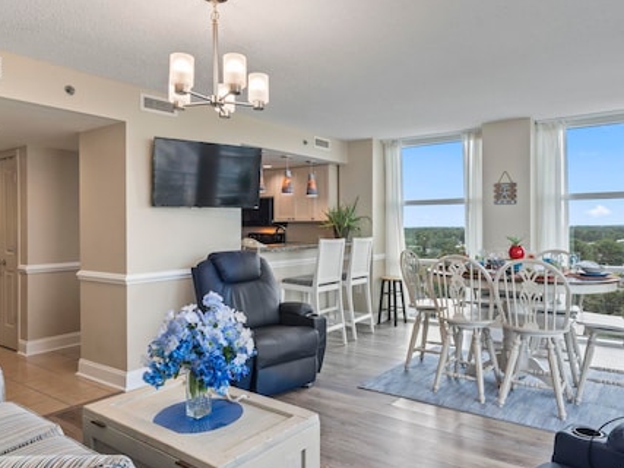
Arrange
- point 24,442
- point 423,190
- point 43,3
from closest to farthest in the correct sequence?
point 24,442, point 43,3, point 423,190

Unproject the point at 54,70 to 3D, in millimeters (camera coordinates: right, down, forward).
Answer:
(-1840, -1163, 3642)

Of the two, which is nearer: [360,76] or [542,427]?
[542,427]

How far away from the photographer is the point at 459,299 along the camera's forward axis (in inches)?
142

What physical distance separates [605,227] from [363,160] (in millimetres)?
3107

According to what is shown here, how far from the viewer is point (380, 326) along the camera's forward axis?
613 centimetres

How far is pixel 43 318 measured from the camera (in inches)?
210

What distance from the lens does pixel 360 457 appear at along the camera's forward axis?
2.59m

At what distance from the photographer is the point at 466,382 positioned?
3.80 metres

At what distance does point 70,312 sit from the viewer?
559 centimetres

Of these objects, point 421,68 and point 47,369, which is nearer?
point 421,68

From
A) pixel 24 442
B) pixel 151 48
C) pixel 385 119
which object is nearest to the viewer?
pixel 24 442

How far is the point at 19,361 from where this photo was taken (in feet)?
16.0

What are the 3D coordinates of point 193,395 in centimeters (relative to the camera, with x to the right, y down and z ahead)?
(-53, 73, 215)

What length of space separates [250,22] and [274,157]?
3221 mm

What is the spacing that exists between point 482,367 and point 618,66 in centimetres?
249

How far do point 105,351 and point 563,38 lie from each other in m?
4.25

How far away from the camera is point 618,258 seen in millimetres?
4906

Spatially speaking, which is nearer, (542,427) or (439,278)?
(542,427)

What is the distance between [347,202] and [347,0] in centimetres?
426

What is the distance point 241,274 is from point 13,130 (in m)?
2.45

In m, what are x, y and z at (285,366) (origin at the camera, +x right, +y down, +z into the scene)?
(-0.19, 1.00, 3.56)

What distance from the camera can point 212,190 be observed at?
15.0 ft
